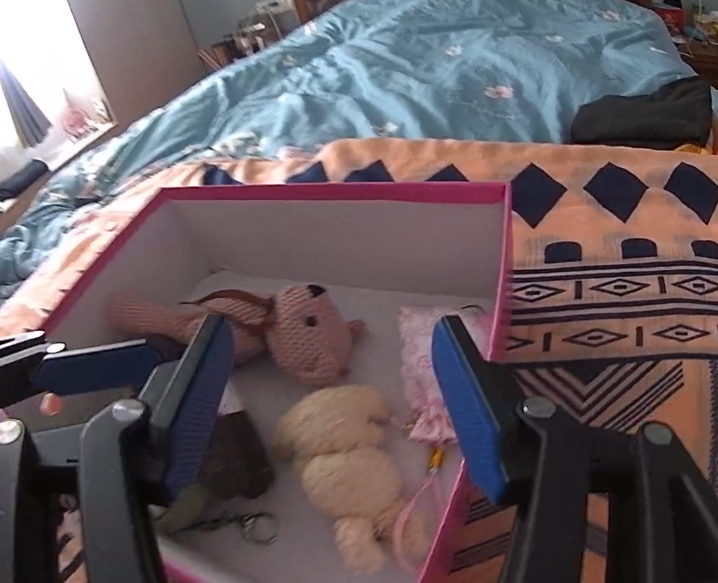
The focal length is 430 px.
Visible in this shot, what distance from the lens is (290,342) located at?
266 millimetres

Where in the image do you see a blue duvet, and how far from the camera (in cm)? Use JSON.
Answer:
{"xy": [454, 71], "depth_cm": 88.3}

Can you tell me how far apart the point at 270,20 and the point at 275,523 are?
2445mm

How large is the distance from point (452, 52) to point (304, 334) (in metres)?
1.008

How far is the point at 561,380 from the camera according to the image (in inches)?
9.79

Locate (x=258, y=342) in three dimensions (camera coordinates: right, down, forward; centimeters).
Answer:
(-6.5, 3.4, 27.9)

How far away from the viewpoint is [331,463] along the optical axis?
0.214 metres

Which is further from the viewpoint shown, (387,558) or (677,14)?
(677,14)

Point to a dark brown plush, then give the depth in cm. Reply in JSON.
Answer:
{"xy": [243, 457], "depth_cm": 22.7}

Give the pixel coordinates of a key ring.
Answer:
(257,527)

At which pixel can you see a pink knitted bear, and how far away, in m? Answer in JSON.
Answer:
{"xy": [306, 338], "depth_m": 0.264}

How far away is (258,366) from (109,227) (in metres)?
0.392

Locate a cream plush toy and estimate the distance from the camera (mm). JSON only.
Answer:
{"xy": [348, 464], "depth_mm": 213}

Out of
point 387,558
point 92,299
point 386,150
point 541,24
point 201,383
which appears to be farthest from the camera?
point 541,24

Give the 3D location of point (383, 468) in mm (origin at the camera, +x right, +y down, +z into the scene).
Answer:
(14, 94, 216)

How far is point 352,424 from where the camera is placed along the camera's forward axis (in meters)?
0.230

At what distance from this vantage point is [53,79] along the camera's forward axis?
1.763 meters

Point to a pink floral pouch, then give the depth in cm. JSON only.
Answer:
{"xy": [419, 373], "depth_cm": 24.9}

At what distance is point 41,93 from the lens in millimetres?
1744

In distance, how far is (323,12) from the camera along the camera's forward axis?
182.1cm

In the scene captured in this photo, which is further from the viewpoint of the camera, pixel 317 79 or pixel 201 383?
pixel 317 79

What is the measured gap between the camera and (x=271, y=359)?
1.010 feet

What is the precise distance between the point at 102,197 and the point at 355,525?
1.046 metres
